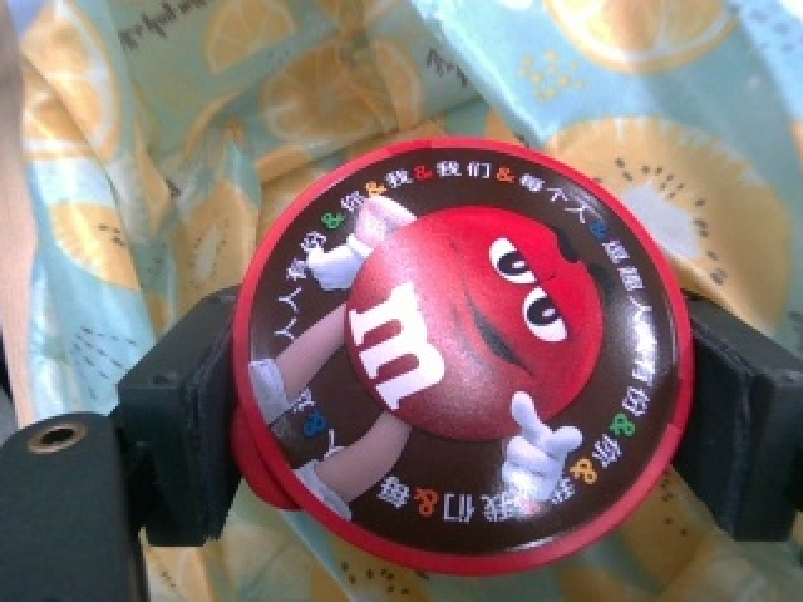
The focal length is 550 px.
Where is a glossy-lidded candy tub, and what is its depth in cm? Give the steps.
Pixel: (462, 349)
Opposite edges: (257, 253), (668, 458)
Span in the image = √((668 − 257)² + (458 − 253)²) = 459 px
Actual span ≈ 6.5 cm
Depth = focal length × actual span / span in the image = 550 × 6.5 / 459 = 7.8 cm
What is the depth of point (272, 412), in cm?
7.5
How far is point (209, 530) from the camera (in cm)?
7.3
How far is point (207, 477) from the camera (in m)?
0.072
